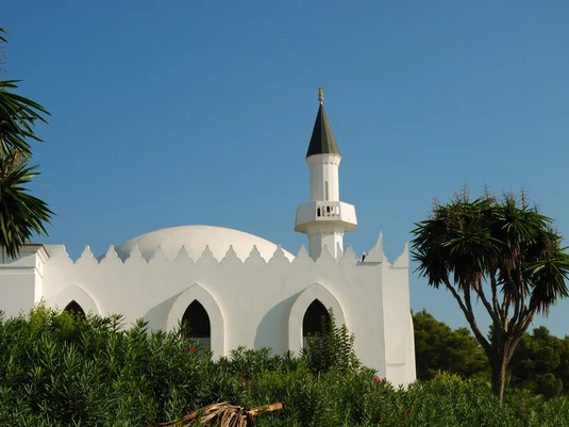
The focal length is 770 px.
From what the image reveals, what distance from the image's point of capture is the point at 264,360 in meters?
18.9

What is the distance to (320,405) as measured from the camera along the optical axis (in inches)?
459

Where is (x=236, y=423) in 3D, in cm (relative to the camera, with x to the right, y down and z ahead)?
(-66, 291, 1071)

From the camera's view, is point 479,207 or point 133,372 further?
point 479,207

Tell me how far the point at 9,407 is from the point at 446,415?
762cm

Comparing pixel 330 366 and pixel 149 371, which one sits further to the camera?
pixel 330 366

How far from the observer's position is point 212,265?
2272cm

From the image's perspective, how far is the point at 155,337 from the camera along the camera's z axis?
11.4 metres

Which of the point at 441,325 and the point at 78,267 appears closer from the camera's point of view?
the point at 78,267

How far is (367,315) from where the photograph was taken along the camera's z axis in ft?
73.8

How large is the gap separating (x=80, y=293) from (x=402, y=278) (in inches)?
391

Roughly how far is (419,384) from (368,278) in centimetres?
657

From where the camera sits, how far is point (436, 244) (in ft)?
75.1

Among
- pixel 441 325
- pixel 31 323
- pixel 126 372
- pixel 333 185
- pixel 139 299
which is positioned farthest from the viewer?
pixel 441 325

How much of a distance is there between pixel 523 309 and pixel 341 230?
269 inches

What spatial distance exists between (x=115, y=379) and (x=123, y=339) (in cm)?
77

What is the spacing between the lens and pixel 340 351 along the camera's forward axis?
21.5 m

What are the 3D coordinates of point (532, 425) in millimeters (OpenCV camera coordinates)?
(5077, 4336, 15816)

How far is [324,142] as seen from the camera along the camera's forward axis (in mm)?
26845

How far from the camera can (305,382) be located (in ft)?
41.2

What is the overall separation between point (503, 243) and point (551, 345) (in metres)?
26.8

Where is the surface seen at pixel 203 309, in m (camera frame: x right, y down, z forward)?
(-2.37, 2.80, 22.61)

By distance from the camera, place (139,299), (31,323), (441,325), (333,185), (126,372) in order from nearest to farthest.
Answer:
1. (126,372)
2. (31,323)
3. (139,299)
4. (333,185)
5. (441,325)
